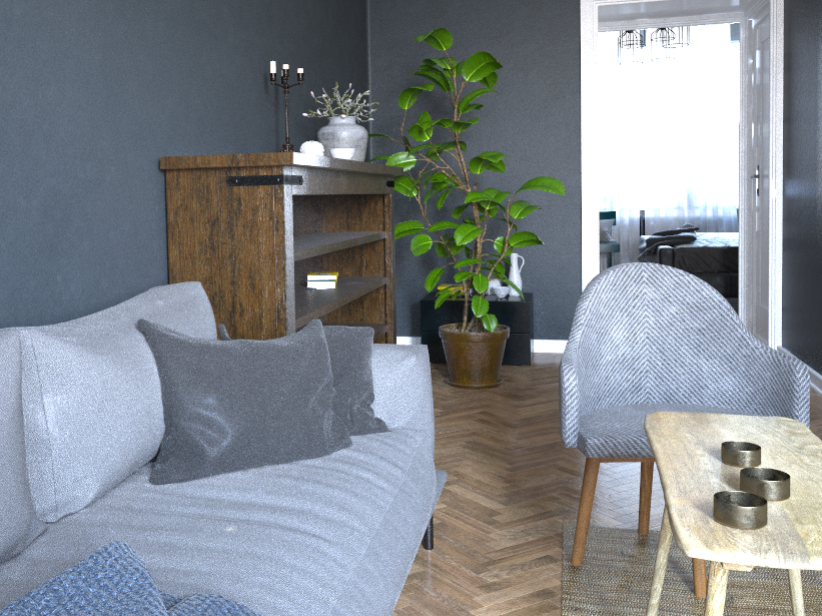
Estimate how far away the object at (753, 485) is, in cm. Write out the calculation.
Edge pixels: (751, 442), (751, 529)
Actual span ≈ 13.7 cm
Span in the image = 529 − 442 = 87 px
Focal length ≈ 890 px
Depth = focal length × actual span ÷ span in the image = 890 × 13.7 ÷ 87 = 140.1 cm
